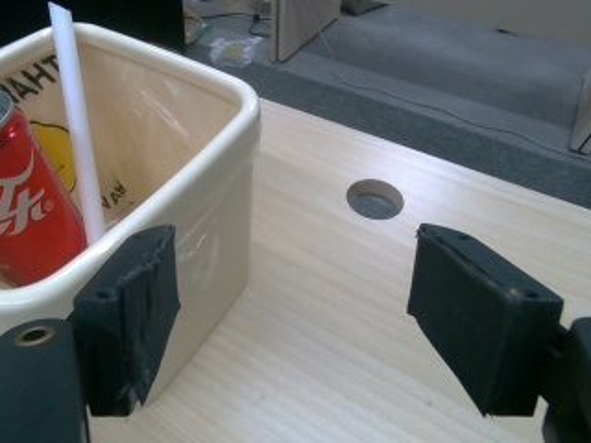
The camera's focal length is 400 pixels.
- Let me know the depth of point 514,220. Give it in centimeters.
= 35.9
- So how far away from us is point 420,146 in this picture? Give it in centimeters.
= 144.8
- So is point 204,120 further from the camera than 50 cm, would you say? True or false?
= false
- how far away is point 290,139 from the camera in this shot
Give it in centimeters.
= 41.6
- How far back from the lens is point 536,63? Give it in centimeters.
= 187.8
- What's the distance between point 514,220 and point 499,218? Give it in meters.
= 0.012
